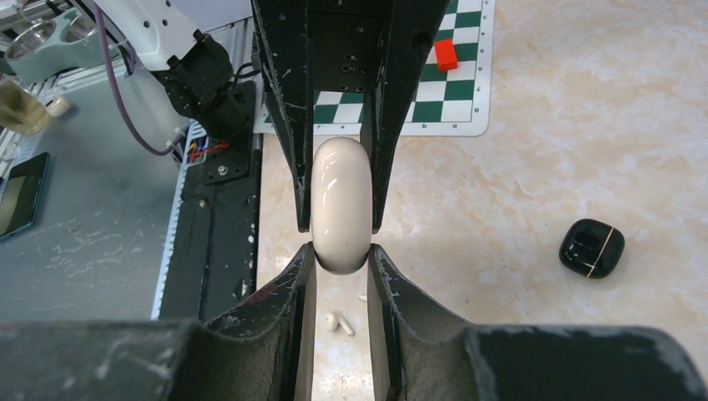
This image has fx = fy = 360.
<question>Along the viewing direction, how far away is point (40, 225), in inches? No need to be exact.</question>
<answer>22 in from the camera.</answer>
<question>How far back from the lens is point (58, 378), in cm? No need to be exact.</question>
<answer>I'd estimate 3 cm.</answer>
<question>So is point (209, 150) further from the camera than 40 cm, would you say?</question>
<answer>yep</answer>
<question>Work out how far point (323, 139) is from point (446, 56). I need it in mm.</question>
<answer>roughly 205 mm</answer>
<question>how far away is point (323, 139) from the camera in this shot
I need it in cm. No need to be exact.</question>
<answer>The camera is 50 cm from point (323, 139).</answer>
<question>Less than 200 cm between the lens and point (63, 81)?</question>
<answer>yep</answer>
